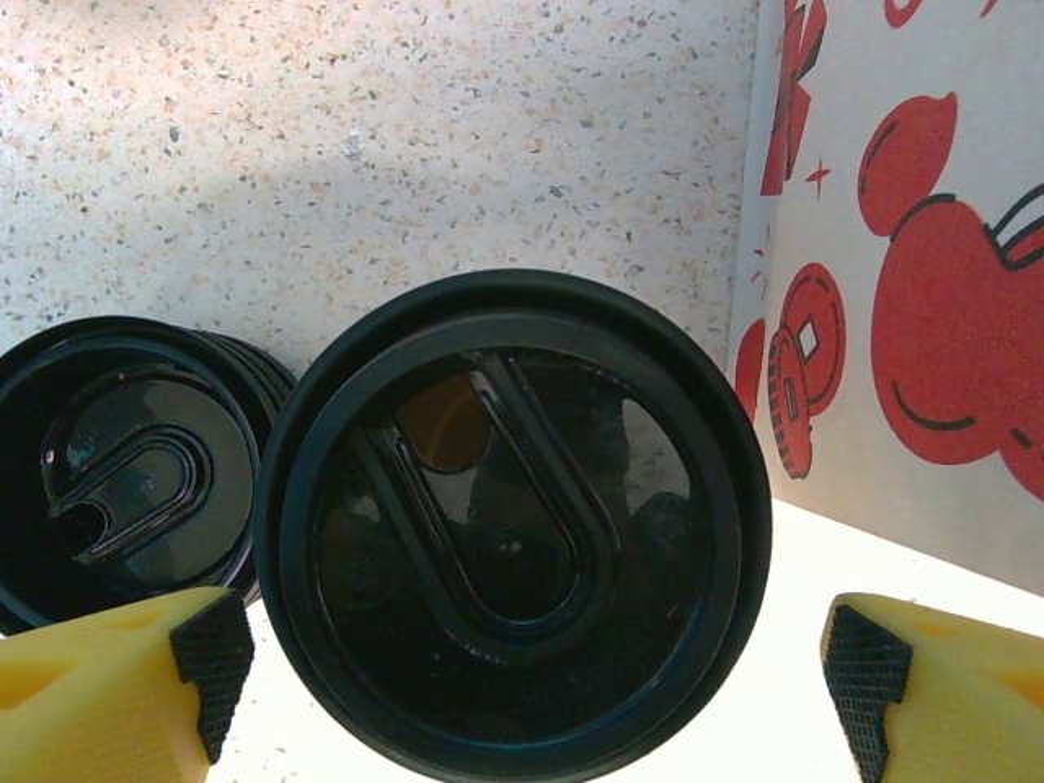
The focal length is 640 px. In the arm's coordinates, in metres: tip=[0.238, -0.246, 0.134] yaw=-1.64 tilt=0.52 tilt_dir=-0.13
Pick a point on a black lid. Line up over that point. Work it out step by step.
Black lid: at (513, 513)
Where the gripper would land: (529, 614)
Error right in the image ≈ -0.003 m
Error up in the image ≈ 0.016 m
Image right, in the arm's axes = (cos(yaw), sin(yaw)) = (cos(-1.64), sin(-1.64)) = (-0.069, -0.998)
Image up, in the arm's axes = (-sin(yaw), cos(yaw)) = (0.998, -0.069)
Move = error right * image right + error up * image up = -0.003 * (-0.069, -0.998) + 0.016 * (0.998, -0.069) = (0.016, 0.002) m
New position = tip + move = (0.238, -0.246) + (0.016, 0.002) = (0.254, -0.244) m
Distance to move = sqrt(0.016^2 + 0.002^2) = 0.016 m
Lined up before moving (within 0.02 m)? 0.016 < 0.02, so yes
